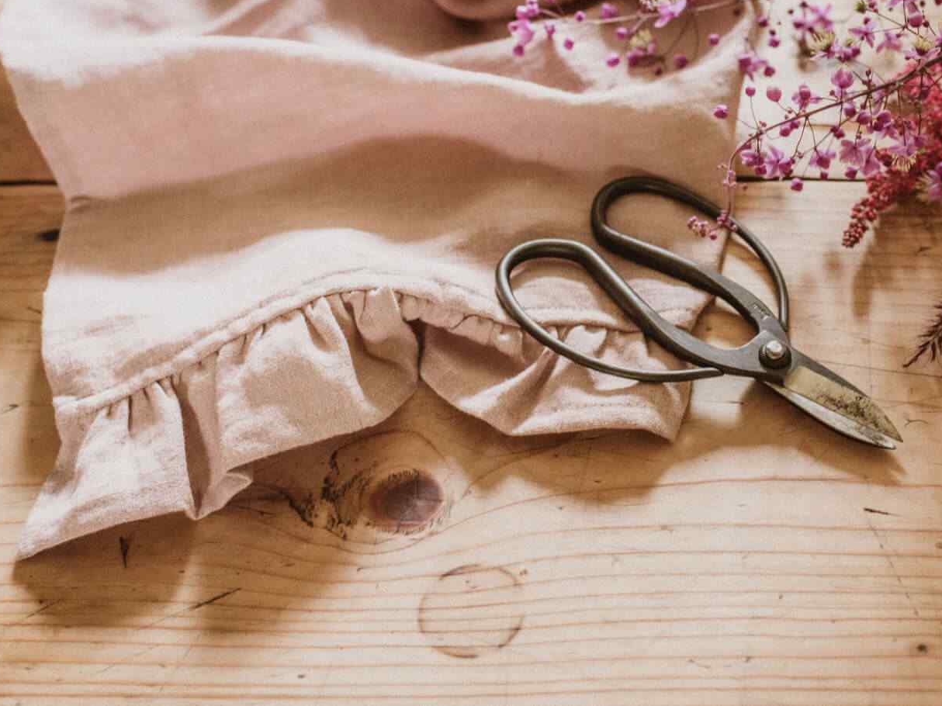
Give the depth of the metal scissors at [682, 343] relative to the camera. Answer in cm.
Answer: The metal scissors at [682, 343] sits about 65.9 centimeters away.
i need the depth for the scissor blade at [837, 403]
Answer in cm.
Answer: Roughly 65.1 centimeters.
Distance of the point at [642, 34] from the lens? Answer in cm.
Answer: The camera is 74.1 centimeters from the point at [642, 34].
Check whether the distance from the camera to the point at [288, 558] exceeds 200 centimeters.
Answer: No.
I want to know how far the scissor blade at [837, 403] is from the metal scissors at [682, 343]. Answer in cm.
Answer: Around 6.6 centimeters.
